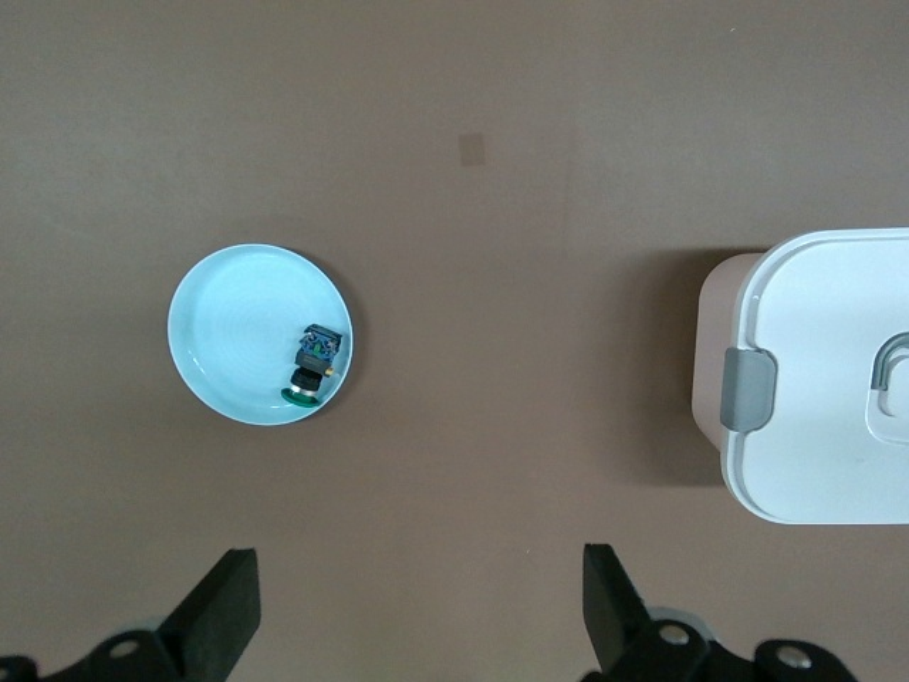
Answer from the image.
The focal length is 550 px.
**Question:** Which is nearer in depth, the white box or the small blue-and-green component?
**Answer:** The white box.

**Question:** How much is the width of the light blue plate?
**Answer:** About 18.5 centimeters.

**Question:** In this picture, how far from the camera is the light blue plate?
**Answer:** About 56.1 centimeters.

